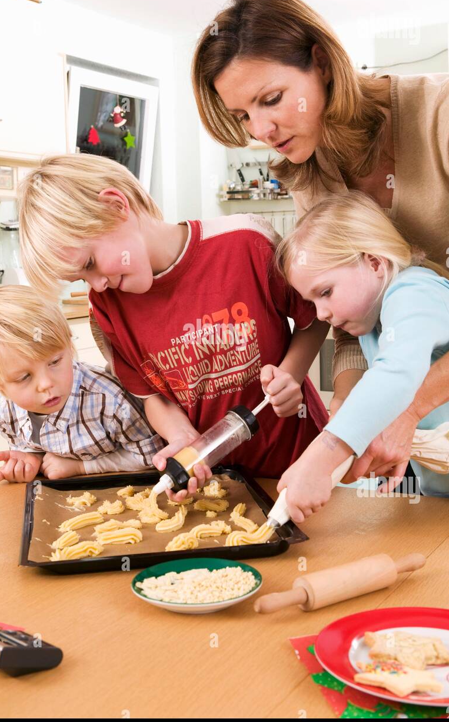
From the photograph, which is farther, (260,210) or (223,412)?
(260,210)

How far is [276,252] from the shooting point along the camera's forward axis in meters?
1.50

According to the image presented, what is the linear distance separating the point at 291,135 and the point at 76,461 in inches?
32.9

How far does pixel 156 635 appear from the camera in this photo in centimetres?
89

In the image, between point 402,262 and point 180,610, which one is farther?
point 402,262

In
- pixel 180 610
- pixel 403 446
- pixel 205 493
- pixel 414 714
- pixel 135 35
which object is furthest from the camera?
pixel 135 35

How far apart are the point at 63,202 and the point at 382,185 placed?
641 millimetres

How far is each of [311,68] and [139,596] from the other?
97 cm

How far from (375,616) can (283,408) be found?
1.89 ft

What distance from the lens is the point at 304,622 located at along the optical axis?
2.98ft

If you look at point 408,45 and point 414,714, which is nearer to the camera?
point 414,714

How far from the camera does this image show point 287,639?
2.84 feet

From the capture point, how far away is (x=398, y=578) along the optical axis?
1.02 m

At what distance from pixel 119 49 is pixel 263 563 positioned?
4.87 m

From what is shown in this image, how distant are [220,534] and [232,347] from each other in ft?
1.50

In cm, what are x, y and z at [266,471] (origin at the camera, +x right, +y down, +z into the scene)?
(9, 24, 160)

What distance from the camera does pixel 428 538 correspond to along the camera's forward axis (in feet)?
3.82

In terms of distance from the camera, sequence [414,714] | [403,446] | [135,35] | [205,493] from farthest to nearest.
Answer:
[135,35] → [205,493] → [403,446] → [414,714]

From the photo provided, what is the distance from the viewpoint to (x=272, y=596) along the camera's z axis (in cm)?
88

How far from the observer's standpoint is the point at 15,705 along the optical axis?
2.47 feet

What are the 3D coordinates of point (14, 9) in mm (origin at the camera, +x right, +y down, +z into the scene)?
(-1111, -1860, 3825)

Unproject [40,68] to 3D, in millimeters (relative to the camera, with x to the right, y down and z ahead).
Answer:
(-1030, -1641, 4060)

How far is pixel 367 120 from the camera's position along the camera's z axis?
1.37 m
